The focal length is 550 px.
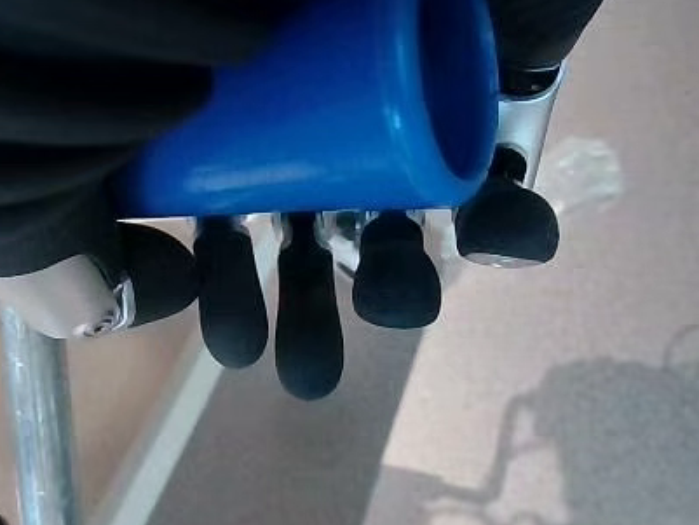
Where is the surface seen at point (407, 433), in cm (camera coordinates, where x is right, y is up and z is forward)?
(5.7, -16.9, 53.1)

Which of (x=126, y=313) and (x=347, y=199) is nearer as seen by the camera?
(x=347, y=199)

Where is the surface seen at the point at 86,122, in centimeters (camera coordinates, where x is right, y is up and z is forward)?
(-2.7, 1.4, 5.6)

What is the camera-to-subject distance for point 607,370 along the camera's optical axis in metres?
0.500

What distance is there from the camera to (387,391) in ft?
1.845

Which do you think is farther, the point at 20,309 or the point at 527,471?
the point at 527,471

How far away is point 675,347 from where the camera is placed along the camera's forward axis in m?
0.490

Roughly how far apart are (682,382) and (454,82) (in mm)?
494

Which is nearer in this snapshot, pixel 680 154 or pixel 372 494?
pixel 372 494

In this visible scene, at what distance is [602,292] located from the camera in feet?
1.774

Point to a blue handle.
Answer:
(332, 112)

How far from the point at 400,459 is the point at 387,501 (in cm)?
4.1

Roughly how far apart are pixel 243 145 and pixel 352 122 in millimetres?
17

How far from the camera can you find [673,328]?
0.499 m

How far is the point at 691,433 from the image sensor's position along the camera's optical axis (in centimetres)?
44.7

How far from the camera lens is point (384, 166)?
0.069 m

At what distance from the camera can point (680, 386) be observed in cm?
47.0

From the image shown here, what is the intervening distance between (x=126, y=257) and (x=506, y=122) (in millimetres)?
89
